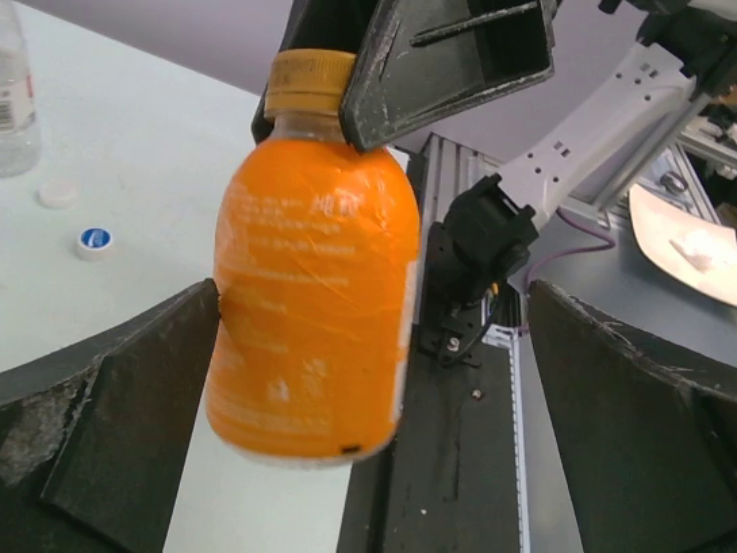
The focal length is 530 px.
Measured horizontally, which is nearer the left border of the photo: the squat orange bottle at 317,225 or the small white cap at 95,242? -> the small white cap
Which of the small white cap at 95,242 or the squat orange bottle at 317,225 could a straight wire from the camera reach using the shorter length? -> the squat orange bottle
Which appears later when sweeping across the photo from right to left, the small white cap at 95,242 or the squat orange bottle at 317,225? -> the small white cap
